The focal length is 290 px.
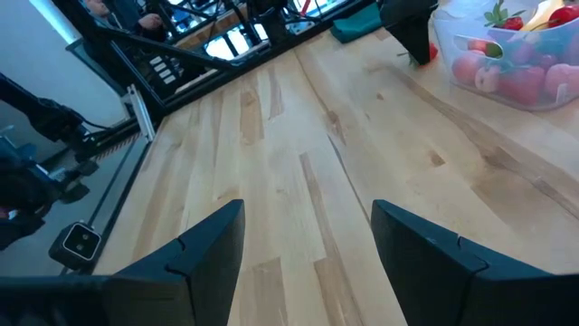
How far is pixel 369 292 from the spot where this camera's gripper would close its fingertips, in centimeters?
13.9

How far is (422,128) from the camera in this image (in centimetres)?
31.4

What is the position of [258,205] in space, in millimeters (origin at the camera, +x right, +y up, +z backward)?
(-37, -49, -343)

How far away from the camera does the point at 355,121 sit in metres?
0.375

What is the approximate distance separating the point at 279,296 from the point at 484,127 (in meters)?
0.245

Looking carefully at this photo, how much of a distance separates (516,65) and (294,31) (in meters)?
0.534

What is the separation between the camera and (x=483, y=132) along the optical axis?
0.900 ft

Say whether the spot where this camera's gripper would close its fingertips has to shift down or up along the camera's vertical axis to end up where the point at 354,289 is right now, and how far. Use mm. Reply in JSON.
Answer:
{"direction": "down", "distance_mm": 77}

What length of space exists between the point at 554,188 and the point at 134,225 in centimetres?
48.5

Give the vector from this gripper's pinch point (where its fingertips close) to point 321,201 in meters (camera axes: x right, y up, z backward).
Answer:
(0.022, -0.021, -0.193)

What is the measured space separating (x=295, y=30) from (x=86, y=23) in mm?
451

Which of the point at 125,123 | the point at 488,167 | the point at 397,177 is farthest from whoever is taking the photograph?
the point at 125,123

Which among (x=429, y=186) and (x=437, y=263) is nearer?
(x=437, y=263)

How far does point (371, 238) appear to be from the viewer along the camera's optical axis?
0.809ft

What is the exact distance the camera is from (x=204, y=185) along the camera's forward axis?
0.426 m

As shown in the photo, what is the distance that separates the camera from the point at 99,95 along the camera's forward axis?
3323 mm

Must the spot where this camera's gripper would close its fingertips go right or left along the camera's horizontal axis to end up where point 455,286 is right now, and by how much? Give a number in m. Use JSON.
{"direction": "right", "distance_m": 0.026}

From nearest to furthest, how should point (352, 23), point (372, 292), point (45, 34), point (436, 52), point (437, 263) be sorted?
point (437, 263), point (372, 292), point (436, 52), point (352, 23), point (45, 34)

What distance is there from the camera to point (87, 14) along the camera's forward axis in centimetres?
60.4

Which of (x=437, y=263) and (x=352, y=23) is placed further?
(x=352, y=23)

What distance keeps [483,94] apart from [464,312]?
0.313 meters

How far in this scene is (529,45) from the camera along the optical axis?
0.245 m

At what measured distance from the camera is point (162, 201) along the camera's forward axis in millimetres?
450

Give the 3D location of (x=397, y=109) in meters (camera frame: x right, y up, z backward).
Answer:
(0.131, 0.065, -0.356)

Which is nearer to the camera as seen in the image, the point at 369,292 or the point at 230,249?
the point at 230,249

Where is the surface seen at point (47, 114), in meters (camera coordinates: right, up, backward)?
(-0.581, 0.116, -0.698)

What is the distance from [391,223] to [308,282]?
17.3cm
